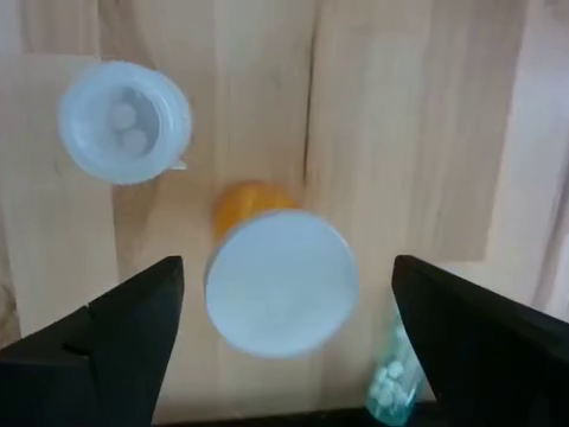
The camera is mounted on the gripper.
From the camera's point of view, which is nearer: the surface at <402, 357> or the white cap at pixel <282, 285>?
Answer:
The white cap at pixel <282, 285>.
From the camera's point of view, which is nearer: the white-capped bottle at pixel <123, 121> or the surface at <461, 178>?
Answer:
The white-capped bottle at pixel <123, 121>.
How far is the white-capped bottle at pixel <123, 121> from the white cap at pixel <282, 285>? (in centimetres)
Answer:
7.7cm.
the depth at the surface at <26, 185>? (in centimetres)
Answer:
17.8cm.
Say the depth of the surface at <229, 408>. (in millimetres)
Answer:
223mm.
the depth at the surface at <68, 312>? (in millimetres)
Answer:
196mm.
